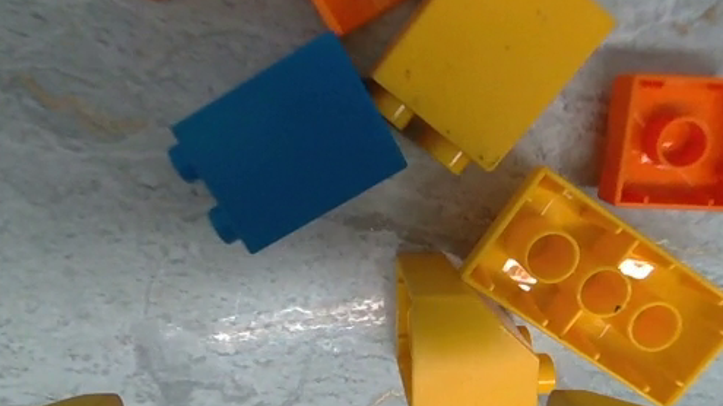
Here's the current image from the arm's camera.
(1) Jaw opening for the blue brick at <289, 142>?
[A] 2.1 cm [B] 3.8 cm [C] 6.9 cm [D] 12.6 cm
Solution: [B] 3.8 cm
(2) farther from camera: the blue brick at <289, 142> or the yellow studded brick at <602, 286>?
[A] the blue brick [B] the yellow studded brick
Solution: [B] the yellow studded brick
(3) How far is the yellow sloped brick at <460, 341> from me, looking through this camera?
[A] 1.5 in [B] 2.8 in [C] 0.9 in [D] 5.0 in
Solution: [D] 5.0 in
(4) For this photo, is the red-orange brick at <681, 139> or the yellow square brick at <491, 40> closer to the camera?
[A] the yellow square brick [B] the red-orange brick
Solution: [A] the yellow square brick
